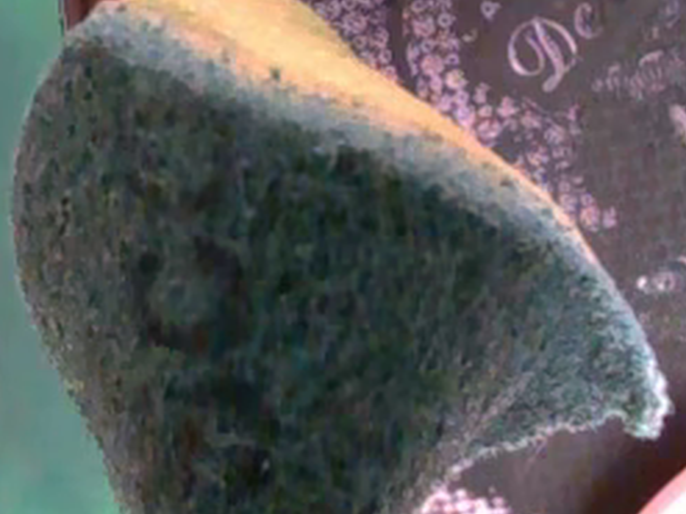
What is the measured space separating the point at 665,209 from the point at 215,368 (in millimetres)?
178

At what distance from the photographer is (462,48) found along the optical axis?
0.658 ft

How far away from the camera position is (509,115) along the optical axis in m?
0.209

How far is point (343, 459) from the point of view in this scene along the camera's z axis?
6.9cm

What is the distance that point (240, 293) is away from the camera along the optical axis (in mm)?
65

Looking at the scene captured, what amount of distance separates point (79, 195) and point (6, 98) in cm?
14.8

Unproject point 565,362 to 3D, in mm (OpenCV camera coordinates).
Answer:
(18, 9, 79)

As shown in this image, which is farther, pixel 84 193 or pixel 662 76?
pixel 662 76

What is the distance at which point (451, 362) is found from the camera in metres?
0.070

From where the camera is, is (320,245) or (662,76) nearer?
(320,245)

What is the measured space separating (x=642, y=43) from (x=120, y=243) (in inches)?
6.46

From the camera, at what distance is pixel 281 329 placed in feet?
0.216

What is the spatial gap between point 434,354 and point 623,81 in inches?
6.10

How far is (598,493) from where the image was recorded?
0.265m

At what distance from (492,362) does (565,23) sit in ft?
0.470

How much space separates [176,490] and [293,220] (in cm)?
2.3

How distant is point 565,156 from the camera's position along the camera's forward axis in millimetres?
215

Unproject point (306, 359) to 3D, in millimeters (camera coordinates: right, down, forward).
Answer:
(-3, 7, 67)

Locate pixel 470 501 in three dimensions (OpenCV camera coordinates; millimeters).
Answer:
(35, 68, 263)

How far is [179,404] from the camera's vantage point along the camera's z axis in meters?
0.068
